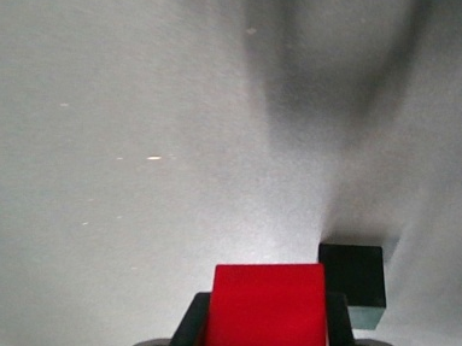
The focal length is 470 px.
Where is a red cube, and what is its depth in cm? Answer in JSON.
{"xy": [267, 322], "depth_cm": 13.2}
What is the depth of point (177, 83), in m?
0.16
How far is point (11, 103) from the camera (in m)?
0.17
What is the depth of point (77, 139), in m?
0.19
